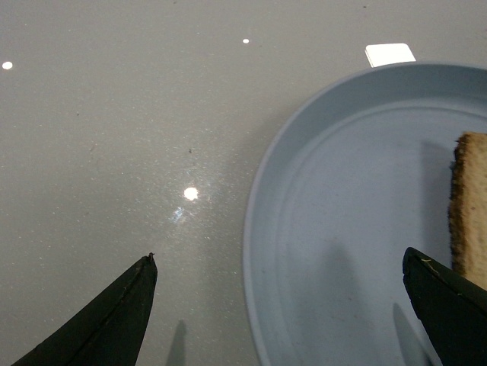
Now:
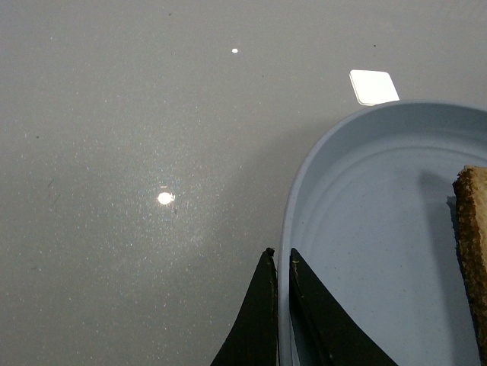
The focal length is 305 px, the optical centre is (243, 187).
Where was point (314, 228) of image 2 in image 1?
[302, 178]
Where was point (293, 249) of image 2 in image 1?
on the gripper
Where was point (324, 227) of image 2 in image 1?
[311, 177]
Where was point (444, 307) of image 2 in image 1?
[417, 232]
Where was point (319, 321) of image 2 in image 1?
on the gripper
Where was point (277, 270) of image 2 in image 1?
on the gripper
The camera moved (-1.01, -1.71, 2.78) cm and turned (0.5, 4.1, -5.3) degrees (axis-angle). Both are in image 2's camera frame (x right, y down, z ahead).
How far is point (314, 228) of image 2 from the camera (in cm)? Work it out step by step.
Same point in image 1: (302, 178)
Lens distortion: small
Corrected for the turn = (302, 178) rotated by (-0.5, -4.1, 5.3) degrees = (280, 185)
Shift in y = 185 - 228 = -43 px
Pixels from centre = 185 - 187 = -2 px
Depth = (focal length * move down - pixels from centre * move ahead) / shift = (305 * (-1.71) - (-2) * 2.78) / (-43) = (-521.55 - (-5.56)) / (-43) = -515.99 / (-43) = 12.0 cm
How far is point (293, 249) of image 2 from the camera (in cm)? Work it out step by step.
Same point in image 1: it moves with the camera, so can't triangulate
Depth by eye ≈ 9.2 cm
